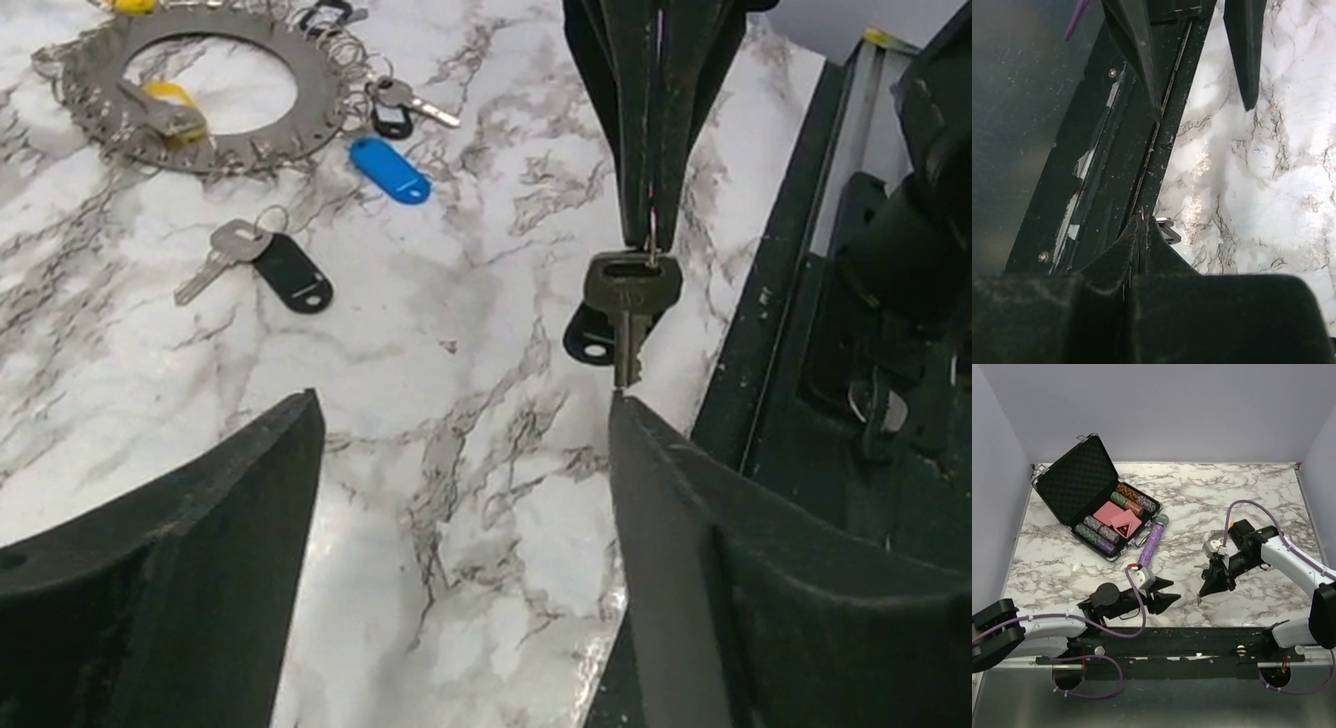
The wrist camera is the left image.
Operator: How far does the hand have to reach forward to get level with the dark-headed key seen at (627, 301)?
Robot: That'd be 5.1 cm.
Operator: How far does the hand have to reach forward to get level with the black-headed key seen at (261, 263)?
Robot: That'd be 15.9 cm.
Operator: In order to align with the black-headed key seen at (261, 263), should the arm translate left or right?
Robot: It's left for the black-headed key seen at (261, 263).
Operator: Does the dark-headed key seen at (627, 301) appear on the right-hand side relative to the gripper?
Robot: yep
